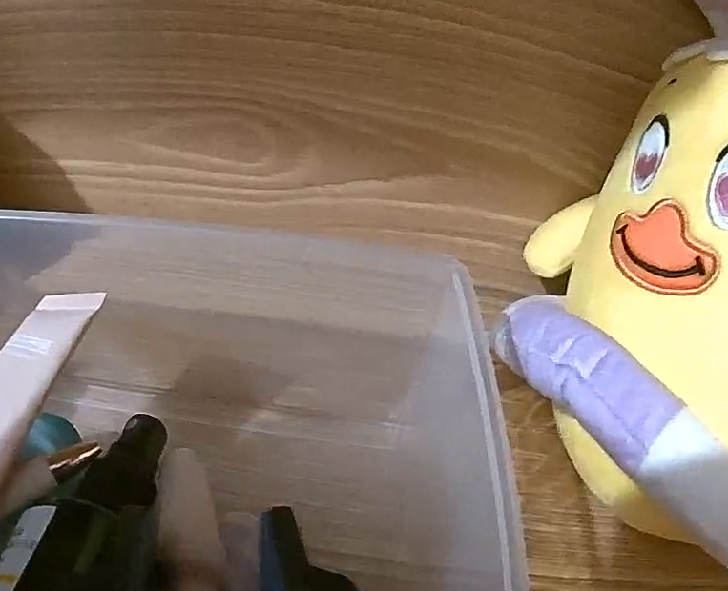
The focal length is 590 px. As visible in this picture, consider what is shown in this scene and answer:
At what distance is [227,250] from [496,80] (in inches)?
5.86

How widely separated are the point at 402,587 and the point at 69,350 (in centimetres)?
12.3

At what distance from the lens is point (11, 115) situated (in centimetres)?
24.8

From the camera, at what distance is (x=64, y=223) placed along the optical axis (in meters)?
0.164

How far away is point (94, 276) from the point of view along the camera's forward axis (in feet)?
0.581

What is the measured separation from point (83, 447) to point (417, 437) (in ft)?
0.346

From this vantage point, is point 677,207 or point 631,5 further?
point 631,5

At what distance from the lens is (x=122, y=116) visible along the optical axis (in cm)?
25.4

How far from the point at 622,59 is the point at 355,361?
0.599 feet

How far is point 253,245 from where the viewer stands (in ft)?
0.573

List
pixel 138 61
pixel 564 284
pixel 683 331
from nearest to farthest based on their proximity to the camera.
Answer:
pixel 683 331 → pixel 138 61 → pixel 564 284

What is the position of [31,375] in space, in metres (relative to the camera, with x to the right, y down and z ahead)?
(-0.090, 0.021, 0.142)

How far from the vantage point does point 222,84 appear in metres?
0.248

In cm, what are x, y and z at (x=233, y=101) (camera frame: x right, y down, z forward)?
(-5.5, -8.9, 25.3)

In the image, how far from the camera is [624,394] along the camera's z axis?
14.9 centimetres

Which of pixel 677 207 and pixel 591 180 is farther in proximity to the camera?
pixel 591 180

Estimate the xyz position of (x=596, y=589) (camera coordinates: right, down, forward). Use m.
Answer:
(0.090, 0.098, 0.182)

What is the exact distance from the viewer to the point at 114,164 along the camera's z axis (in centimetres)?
26.7

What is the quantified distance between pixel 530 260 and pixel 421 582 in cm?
16.1

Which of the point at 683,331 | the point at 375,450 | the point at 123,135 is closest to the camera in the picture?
the point at 683,331

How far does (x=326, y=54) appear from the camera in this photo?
0.242 metres

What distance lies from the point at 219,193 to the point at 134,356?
10.7cm

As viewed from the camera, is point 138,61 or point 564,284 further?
point 564,284
